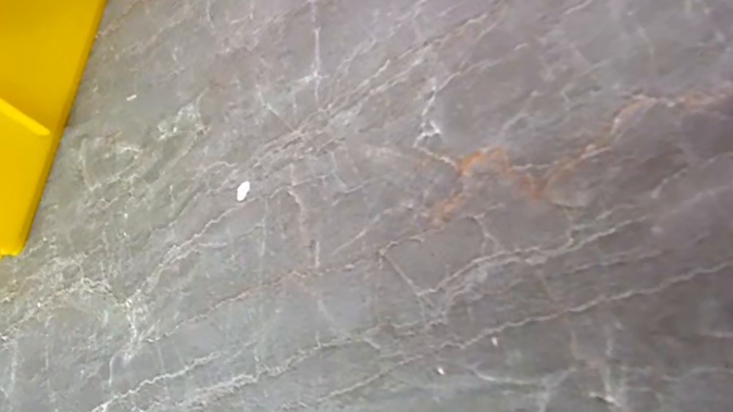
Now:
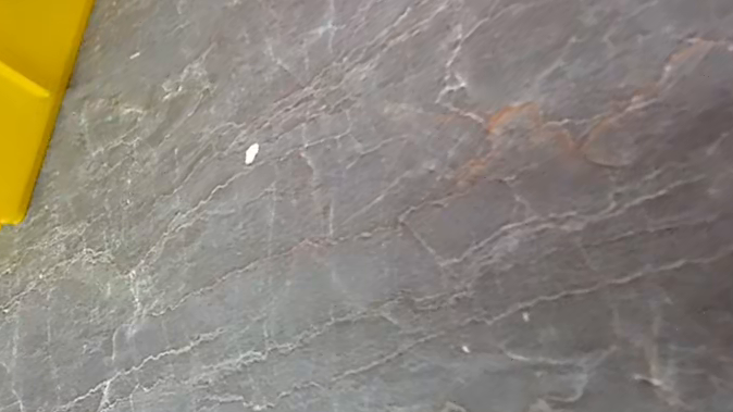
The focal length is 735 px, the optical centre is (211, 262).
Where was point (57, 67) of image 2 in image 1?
[56, 107]
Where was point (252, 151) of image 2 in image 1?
[244, 189]
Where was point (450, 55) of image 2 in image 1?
[426, 105]
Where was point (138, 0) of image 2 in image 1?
[135, 46]
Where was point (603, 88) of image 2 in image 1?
[561, 137]
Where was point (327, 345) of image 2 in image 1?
[314, 368]
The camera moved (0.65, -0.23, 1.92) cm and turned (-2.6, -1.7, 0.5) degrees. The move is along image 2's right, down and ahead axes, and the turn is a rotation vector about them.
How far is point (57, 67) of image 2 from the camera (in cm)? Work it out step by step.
Same point in image 1: (56, 107)
Lens distortion: small, but non-square pixels can throw off triangulation
Depth: about 36.9 cm
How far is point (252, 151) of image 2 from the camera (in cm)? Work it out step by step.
Same point in image 1: (244, 189)
Lens distortion: small
Corrected for the turn = (244, 189) rotated by (2.6, 1.7, -0.5) degrees = (265, 155)
Shift in x = 265 - 252 = 13 px
Pixels from centre = 265 - 211 = 54 px
Depth = (focal length * move right - pixels from centre * move ahead) / shift = (735 * 0.65 - 54 * 1.92) / 13 = (477.75 - 103.68) / 13 = 374.07 / 13 = 28.8 cm
